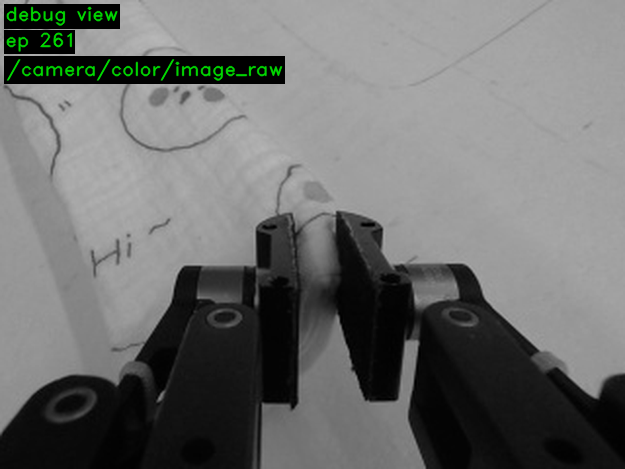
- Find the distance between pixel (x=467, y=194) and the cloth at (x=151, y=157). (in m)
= 0.116
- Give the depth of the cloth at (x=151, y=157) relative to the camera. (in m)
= 0.153
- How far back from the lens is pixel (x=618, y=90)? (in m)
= 0.174
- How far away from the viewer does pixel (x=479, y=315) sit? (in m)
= 0.071
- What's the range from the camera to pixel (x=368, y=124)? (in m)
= 0.173
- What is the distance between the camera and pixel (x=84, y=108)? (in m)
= 0.174
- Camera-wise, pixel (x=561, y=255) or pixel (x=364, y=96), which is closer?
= pixel (x=561, y=255)
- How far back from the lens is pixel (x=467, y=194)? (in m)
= 0.157
